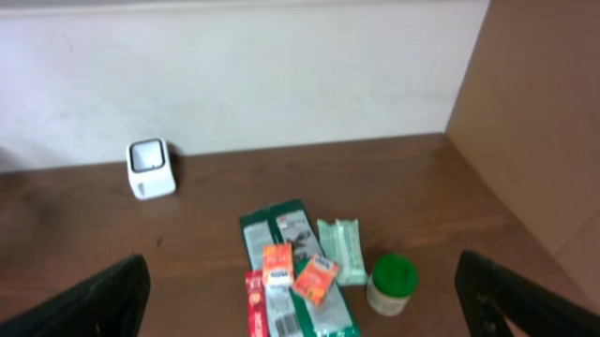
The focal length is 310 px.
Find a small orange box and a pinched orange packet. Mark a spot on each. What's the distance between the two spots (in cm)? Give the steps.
Small orange box: at (277, 266), depth ≈ 52.5 cm
Pinched orange packet: at (315, 279), depth ≈ 50.2 cm
Offset across the image ≈ 6.5 cm
Depth offset = 52.5 - 50.2 = 2.3 cm
Distance = sqrt(offset across the image^2 + depth offset^2) = sqrt(6.5^2 + 2.3^2) = 6.9 cm
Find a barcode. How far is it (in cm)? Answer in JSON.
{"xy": [284, 322], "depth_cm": 48.2}
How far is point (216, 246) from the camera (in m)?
0.60
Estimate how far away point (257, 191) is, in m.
0.71
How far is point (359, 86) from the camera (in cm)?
74.5
